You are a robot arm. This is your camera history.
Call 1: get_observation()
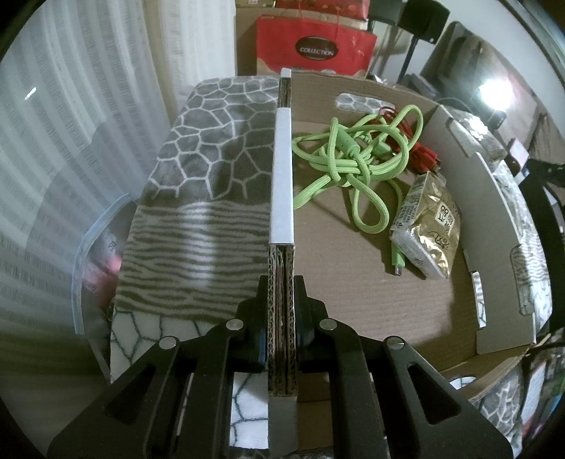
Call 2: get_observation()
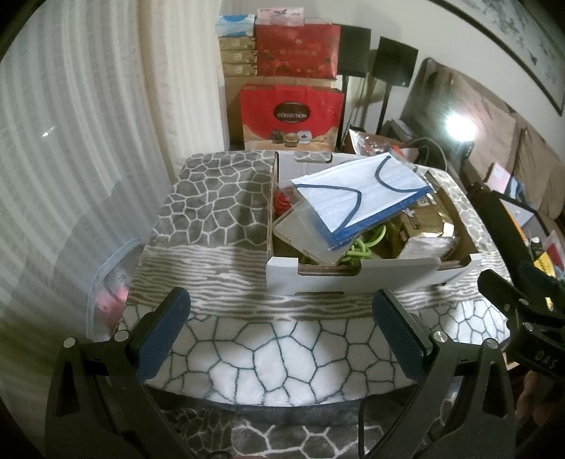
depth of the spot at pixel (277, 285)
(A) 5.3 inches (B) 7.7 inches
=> (B) 7.7 inches
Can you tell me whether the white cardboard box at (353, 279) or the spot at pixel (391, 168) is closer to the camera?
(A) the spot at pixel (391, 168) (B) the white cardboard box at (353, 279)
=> (B) the white cardboard box at (353, 279)
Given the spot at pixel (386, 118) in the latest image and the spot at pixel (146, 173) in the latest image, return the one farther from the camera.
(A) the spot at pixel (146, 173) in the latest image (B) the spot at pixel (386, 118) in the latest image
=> (B) the spot at pixel (386, 118) in the latest image
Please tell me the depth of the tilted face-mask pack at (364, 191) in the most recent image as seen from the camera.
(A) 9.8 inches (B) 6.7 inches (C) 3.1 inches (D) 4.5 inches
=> (A) 9.8 inches
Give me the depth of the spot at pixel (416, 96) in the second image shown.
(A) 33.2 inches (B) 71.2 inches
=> (A) 33.2 inches
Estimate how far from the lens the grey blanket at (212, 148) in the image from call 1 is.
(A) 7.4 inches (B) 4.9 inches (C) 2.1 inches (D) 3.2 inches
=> (A) 7.4 inches
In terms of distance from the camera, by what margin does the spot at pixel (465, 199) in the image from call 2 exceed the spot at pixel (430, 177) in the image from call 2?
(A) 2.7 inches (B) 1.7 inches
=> (A) 2.7 inches
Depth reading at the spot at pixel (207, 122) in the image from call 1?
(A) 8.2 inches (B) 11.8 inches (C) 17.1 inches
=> (A) 8.2 inches
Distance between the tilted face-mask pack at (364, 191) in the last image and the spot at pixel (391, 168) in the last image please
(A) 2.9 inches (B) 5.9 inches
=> (A) 2.9 inches
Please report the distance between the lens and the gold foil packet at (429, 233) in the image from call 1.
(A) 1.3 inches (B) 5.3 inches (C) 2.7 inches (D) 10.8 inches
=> (B) 5.3 inches
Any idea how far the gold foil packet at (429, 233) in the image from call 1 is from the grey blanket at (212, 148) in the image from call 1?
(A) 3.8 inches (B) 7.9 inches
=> (B) 7.9 inches
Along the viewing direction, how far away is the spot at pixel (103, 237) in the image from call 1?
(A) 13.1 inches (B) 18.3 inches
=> (A) 13.1 inches
